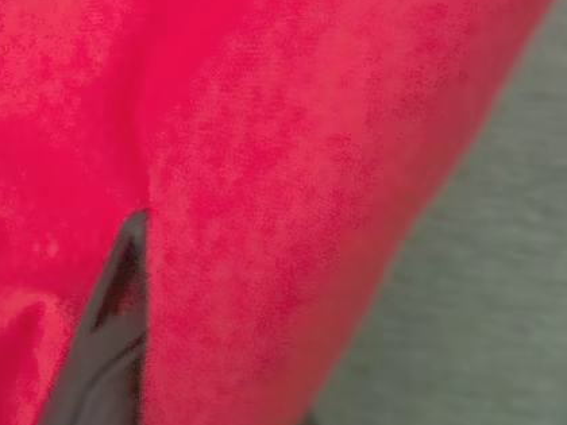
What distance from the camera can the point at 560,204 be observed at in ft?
0.377

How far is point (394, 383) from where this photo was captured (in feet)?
0.410

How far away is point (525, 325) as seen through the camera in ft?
0.390

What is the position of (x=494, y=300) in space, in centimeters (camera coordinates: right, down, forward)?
(3.5, 1.5, 11.9)

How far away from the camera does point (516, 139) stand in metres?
0.115

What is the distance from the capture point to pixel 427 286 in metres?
0.121

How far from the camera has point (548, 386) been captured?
0.394 ft

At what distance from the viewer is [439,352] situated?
122mm

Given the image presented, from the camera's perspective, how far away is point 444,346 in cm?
12.2

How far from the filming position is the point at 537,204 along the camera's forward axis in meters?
0.116
